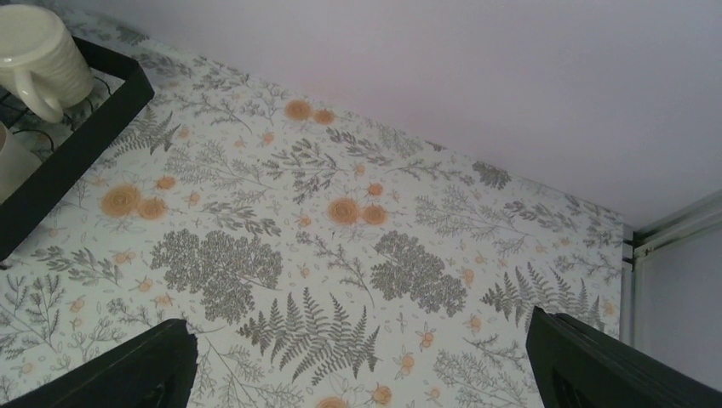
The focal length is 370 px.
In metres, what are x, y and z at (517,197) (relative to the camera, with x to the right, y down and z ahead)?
(0.221, -0.014, 0.521)

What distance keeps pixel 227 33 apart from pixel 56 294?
1.286ft

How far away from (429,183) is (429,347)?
0.720ft

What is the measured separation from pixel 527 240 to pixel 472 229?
77mm

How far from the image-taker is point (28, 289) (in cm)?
39.8

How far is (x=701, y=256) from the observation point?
44.5cm

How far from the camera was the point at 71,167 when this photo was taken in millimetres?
422

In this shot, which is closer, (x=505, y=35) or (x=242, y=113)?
(x=505, y=35)

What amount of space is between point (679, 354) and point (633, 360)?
50.3 cm

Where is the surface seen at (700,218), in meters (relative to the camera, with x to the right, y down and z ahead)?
(0.421, 0.014, 0.451)

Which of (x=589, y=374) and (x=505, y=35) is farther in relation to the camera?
(x=505, y=35)

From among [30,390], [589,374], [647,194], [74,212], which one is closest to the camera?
[589,374]

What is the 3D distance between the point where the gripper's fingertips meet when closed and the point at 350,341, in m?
0.336

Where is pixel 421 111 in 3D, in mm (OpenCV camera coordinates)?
(82, -132, 506)

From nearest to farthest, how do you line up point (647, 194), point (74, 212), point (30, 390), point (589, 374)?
point (589, 374) < point (30, 390) < point (74, 212) < point (647, 194)

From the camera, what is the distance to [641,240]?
52.8 centimetres

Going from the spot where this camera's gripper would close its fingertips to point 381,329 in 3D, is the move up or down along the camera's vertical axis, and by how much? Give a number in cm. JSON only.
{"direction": "down", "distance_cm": 10.6}

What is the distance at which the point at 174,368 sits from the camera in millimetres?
86

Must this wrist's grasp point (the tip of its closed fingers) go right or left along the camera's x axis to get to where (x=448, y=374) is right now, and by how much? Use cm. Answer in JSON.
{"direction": "right", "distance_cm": 9.3}

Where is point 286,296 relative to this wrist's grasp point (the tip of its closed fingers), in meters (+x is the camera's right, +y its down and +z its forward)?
(-0.090, 0.070, 0.329)

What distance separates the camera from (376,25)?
16.43 inches

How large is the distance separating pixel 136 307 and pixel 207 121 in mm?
267

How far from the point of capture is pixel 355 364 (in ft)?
1.311

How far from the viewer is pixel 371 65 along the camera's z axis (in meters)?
0.470

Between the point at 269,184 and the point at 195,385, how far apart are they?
24.9 centimetres

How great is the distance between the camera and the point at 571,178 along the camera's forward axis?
0.507 m

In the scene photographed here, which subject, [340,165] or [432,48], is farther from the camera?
[340,165]
